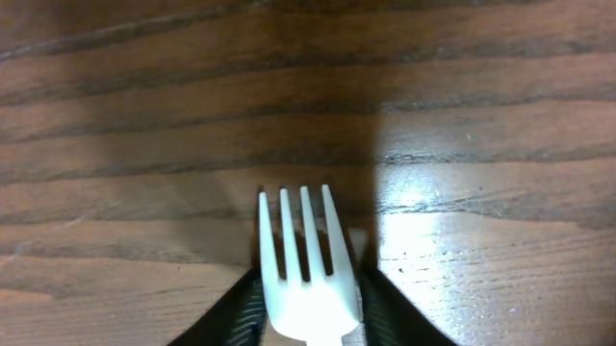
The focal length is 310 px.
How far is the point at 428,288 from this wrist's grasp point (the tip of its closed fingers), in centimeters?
3.8

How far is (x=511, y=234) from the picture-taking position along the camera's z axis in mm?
84

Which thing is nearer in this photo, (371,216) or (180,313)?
(371,216)

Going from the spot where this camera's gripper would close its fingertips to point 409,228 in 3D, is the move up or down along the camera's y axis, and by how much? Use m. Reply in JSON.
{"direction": "up", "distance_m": 0.019}

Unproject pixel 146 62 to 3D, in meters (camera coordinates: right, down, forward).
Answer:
(-0.032, -0.022, 0.061)

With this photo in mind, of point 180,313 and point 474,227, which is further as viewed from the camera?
point 180,313

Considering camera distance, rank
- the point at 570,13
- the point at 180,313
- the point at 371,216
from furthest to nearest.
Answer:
the point at 180,313 → the point at 371,216 → the point at 570,13

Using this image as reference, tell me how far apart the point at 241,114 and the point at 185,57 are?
1.5cm

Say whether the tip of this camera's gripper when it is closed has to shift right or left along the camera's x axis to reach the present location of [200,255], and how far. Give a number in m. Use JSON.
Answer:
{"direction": "left", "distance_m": 0.030}

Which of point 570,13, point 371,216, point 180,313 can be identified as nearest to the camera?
point 570,13

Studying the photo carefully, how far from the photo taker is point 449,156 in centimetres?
7.1

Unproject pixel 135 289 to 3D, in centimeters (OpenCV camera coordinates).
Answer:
(-5.5, 3.7, 9.7)

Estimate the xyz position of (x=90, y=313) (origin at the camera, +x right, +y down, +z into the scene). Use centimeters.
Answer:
(-7.4, 4.7, 10.4)

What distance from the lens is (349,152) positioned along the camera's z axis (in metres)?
0.071

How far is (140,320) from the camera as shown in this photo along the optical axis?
10.6cm

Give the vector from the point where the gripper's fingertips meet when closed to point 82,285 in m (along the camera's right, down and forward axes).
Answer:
(-0.070, 0.002, 0.002)

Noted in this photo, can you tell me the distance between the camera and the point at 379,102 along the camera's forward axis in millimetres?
65

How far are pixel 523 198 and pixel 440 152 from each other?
0.088 feet

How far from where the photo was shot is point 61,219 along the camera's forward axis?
8.2 centimetres

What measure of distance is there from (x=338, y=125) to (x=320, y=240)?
0.033m

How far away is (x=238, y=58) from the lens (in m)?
0.060

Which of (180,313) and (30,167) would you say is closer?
(30,167)

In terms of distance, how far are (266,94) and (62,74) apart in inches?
1.62

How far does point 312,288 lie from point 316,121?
0.044 metres

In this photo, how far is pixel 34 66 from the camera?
61mm

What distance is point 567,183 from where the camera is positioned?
0.245ft

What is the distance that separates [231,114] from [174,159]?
0.060 feet
